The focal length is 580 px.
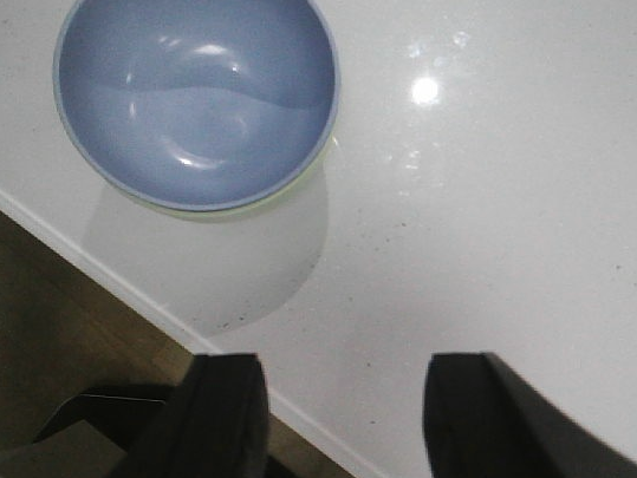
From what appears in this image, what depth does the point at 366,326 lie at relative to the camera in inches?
12.42

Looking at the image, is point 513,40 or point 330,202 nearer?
point 330,202

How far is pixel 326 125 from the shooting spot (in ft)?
0.936

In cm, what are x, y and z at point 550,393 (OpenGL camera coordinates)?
(12.0, -8.0, -30.0)

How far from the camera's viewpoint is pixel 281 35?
32.6 centimetres

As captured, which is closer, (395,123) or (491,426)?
(491,426)

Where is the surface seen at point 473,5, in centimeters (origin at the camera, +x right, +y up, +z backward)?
(10.0, 15.2, -37.8)

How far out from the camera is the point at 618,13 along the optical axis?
37.1 centimetres

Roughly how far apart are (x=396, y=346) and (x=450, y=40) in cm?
19.8

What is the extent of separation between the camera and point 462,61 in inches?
14.37

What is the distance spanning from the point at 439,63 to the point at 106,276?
0.781 ft

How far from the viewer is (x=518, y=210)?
33.2 cm

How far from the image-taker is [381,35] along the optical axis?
1.229ft

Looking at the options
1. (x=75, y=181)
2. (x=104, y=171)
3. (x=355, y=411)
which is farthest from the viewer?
(x=75, y=181)

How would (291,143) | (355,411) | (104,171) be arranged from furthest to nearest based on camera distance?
(291,143), (355,411), (104,171)

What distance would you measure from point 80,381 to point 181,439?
42.48 inches

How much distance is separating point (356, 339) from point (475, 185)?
11.4 centimetres

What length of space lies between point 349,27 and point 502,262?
0.590ft

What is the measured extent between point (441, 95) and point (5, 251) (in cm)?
104.8

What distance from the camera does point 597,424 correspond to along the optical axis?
0.294m

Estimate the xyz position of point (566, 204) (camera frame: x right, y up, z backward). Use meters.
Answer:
(0.142, 0.020, -0.331)

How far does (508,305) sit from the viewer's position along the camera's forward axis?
31.5 cm
